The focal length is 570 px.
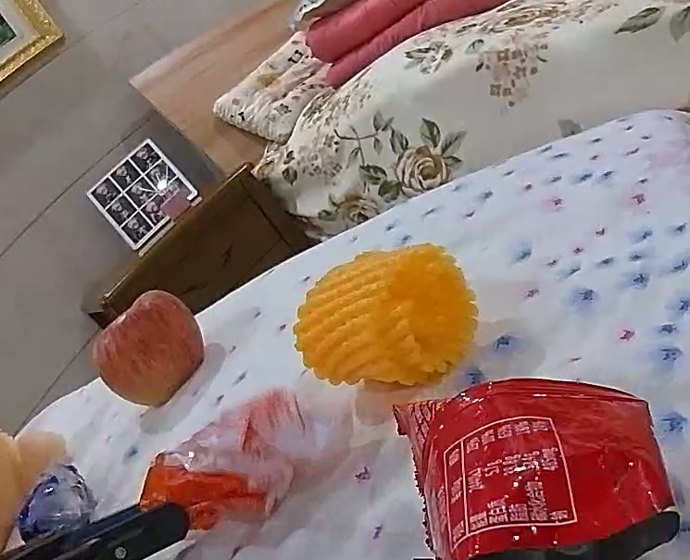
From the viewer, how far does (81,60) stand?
1.595 m

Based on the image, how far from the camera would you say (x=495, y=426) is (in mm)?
98

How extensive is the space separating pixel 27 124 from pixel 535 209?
5.493 feet

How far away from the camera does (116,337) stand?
416mm

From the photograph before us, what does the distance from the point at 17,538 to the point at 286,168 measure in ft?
3.713

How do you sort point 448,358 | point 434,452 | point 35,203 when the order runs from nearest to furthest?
1. point 434,452
2. point 448,358
3. point 35,203

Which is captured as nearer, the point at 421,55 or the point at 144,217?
the point at 421,55

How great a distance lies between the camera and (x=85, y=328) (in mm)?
1588

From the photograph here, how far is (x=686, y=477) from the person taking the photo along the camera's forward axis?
13.0cm

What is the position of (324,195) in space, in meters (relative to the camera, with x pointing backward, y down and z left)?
(-1.419, -0.212, 0.054)

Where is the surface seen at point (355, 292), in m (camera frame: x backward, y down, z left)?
(-0.229, 0.005, -0.004)

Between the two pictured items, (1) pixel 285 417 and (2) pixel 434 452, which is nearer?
(2) pixel 434 452

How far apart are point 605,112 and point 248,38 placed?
134.9 centimetres

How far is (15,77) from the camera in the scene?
1476 mm

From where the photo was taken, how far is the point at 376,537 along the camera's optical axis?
0.185m

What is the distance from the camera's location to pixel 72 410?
2.149 ft

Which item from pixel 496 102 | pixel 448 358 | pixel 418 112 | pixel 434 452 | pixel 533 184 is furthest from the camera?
pixel 418 112

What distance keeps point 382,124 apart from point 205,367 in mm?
869

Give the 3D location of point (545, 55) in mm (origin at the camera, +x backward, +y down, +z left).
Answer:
(-848, -386, -303)

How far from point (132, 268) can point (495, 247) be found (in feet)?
3.929

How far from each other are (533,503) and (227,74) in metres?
1.829

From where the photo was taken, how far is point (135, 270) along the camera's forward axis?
4.365 ft
